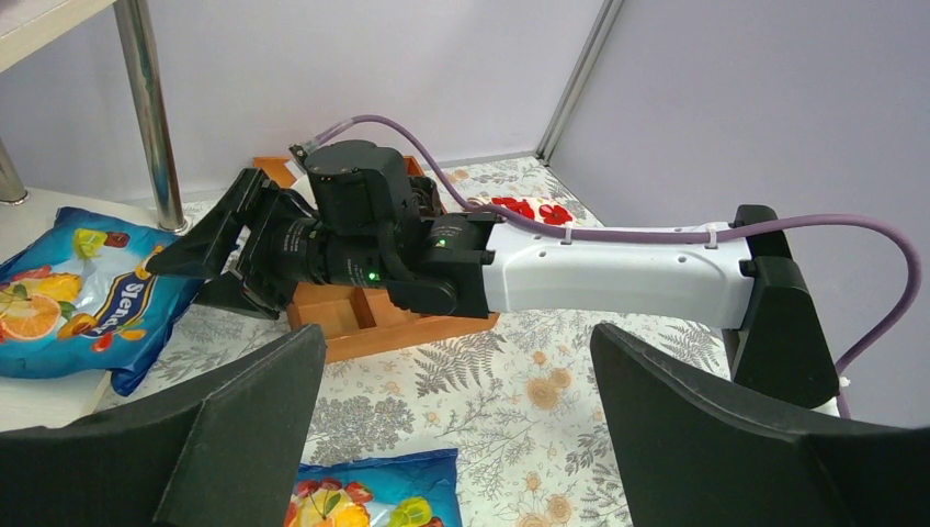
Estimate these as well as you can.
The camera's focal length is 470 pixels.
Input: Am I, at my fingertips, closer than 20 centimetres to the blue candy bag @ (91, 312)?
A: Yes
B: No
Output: B
